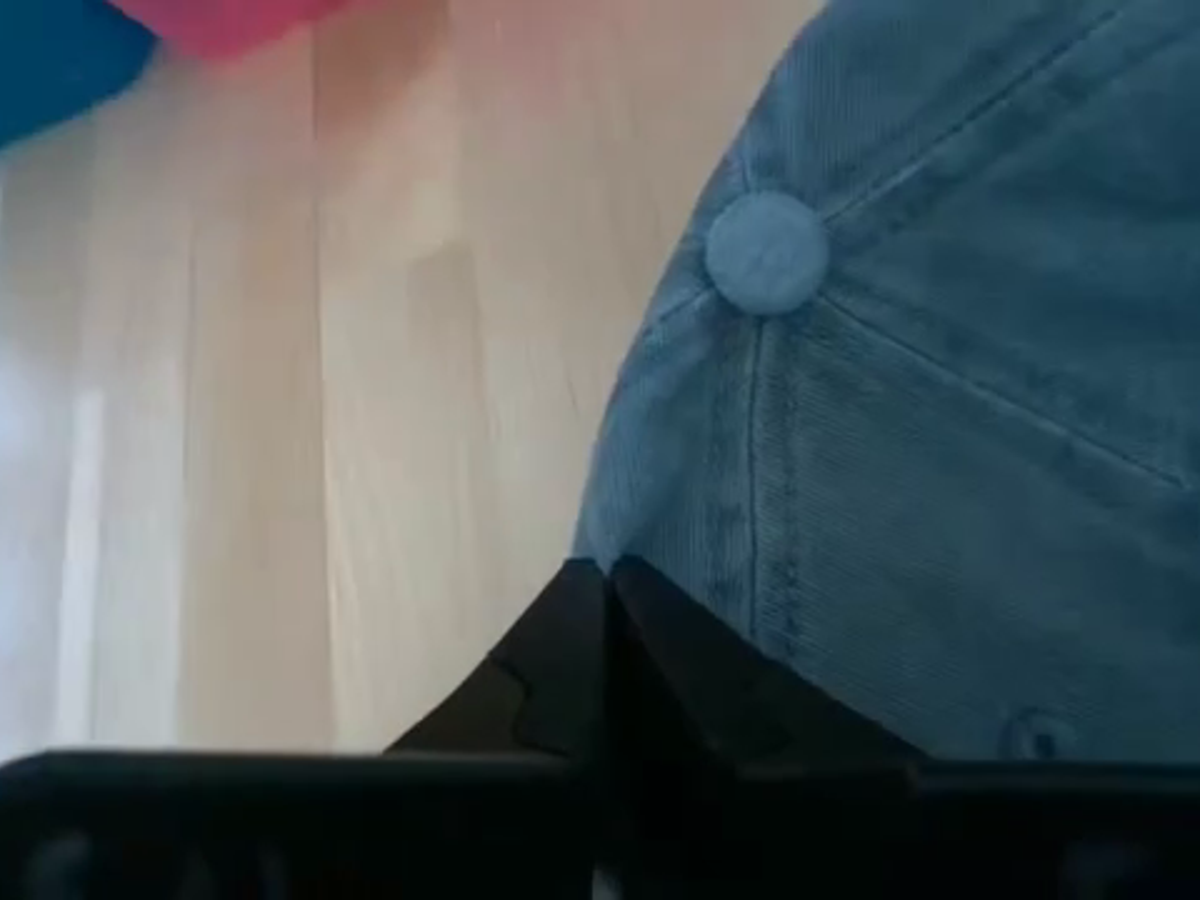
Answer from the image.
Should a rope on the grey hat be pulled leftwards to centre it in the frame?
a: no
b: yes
b
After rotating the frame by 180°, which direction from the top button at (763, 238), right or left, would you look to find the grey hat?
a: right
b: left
b
